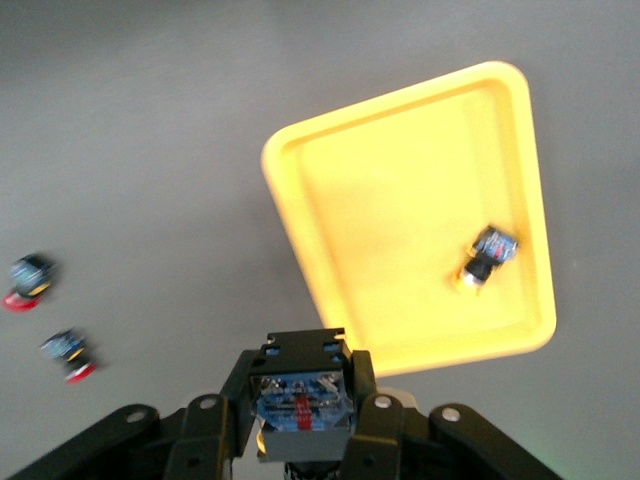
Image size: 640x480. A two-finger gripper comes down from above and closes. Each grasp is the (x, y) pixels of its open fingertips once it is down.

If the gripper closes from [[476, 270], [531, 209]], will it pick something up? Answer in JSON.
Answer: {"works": false, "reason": "finger_hits_object"}

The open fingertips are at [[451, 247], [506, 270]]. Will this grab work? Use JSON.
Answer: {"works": true}

